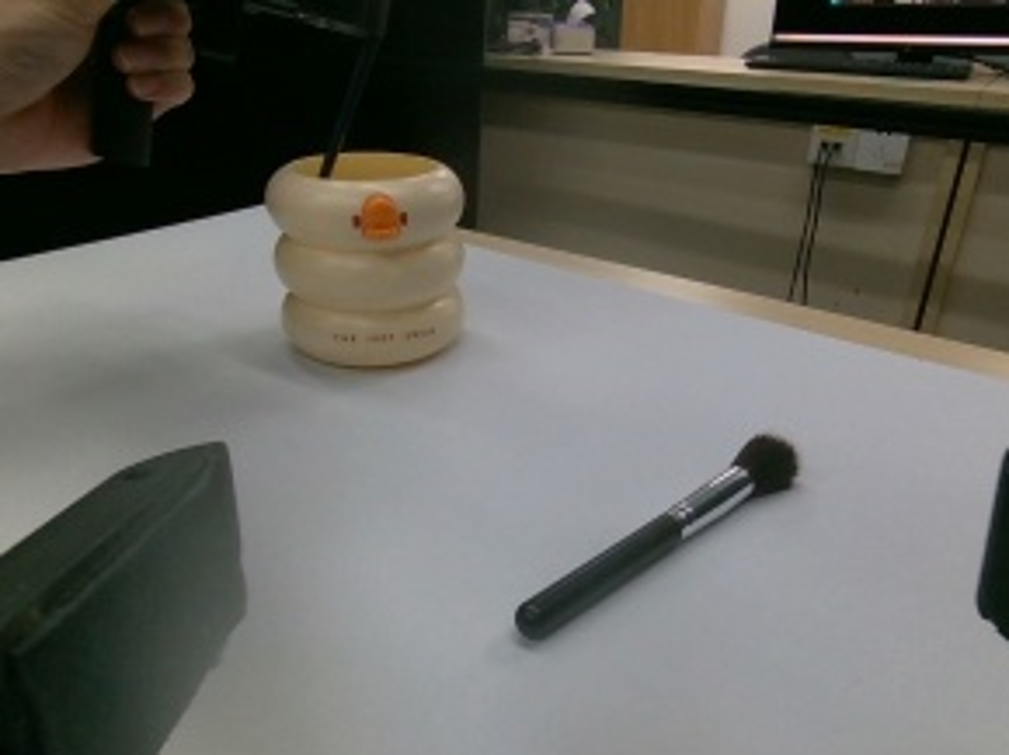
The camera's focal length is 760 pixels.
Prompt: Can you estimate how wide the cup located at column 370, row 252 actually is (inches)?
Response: roughly 3.8 inches

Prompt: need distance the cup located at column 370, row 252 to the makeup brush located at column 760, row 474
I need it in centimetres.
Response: roughly 21.2 centimetres

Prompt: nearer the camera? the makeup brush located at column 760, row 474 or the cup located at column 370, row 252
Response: the makeup brush

